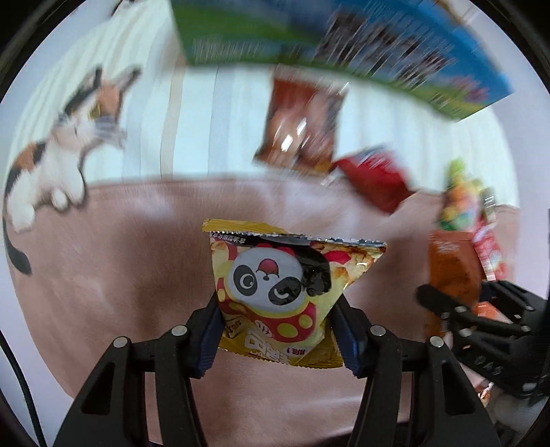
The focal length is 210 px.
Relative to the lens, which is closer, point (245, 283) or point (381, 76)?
point (245, 283)

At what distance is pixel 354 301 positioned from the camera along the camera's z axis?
0.559ft

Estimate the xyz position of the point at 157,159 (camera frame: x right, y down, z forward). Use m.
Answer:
(-0.092, -0.059, 0.135)

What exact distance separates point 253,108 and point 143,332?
0.702ft

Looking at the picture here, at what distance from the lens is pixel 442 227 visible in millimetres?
175

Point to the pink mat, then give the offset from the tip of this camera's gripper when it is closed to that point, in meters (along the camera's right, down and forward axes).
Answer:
(120, 275), offset (-0.137, -0.001, 0.015)

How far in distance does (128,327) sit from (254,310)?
6.07 inches

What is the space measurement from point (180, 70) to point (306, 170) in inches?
5.73

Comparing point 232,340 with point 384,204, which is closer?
point 232,340

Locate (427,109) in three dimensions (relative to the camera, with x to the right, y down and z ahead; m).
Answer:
(0.166, -0.142, 0.163)

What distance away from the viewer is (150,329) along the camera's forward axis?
15.3 cm

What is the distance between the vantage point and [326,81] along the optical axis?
0.146 meters

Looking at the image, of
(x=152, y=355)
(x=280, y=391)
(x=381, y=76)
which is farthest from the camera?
(x=280, y=391)

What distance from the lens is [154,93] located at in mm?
128

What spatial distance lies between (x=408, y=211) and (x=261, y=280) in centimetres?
15.4

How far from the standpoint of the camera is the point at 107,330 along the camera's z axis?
147 mm

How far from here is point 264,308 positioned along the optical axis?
87 millimetres

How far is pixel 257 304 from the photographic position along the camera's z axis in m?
0.087
